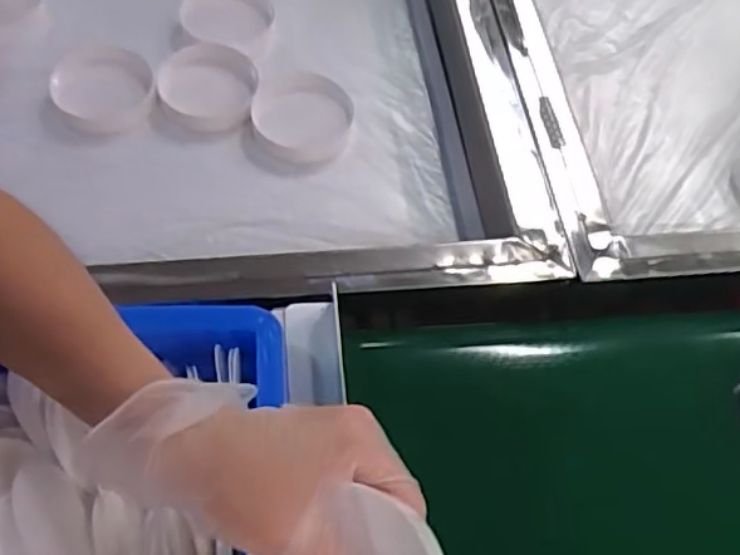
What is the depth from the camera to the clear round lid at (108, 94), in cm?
54.0
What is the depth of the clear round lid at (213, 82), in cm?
54.8
